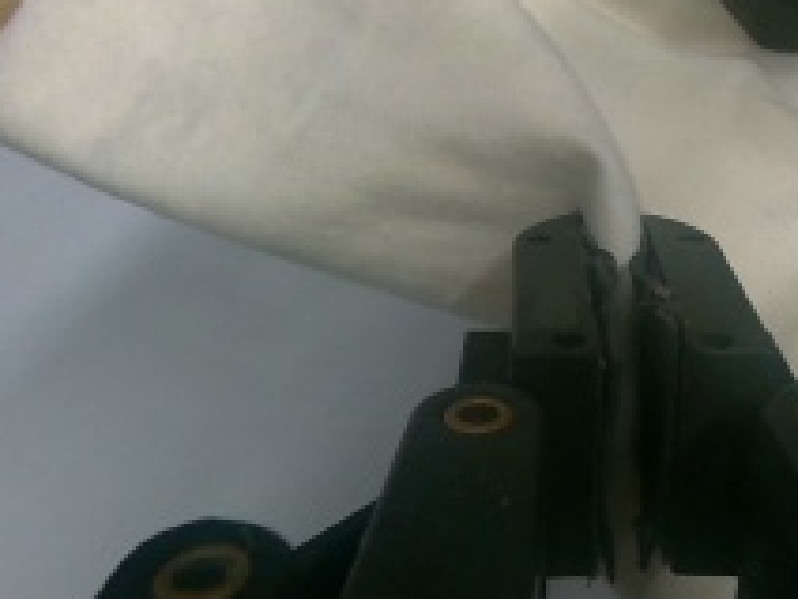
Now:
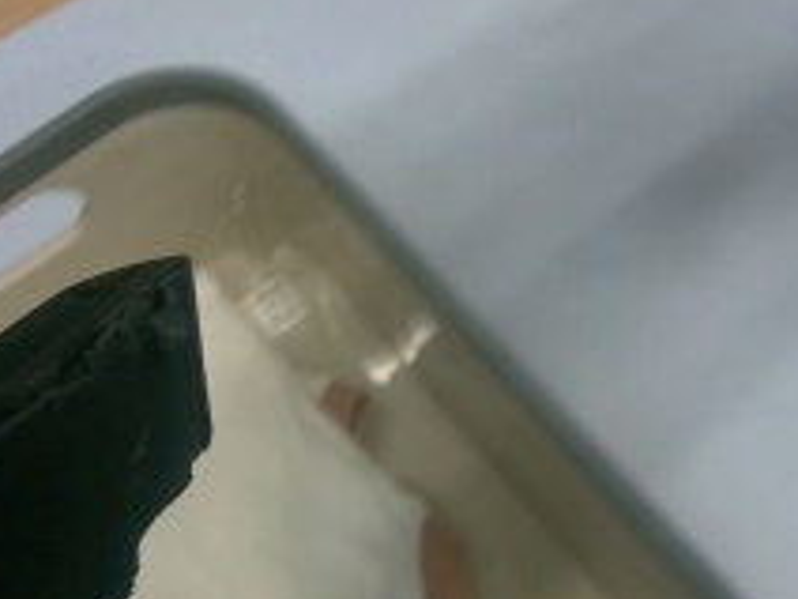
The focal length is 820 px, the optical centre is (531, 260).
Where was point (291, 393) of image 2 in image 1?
out of view
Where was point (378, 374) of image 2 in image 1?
out of view
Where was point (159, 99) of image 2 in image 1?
out of view
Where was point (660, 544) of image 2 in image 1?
out of view
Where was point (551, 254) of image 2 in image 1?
out of view
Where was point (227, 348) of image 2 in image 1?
out of view
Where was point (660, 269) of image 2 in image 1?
out of view
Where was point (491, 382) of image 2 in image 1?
out of view
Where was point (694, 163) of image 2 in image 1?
out of view
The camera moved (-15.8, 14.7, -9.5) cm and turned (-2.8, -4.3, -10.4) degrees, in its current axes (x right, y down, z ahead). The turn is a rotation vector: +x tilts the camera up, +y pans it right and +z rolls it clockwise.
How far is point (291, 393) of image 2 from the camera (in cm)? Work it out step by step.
Match in image 1: out of view, so can't triangulate
Estimated depth ≈ 24.8 cm
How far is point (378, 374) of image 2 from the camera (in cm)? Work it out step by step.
Match in image 1: out of view, so can't triangulate
Estimated depth ≈ 27.2 cm
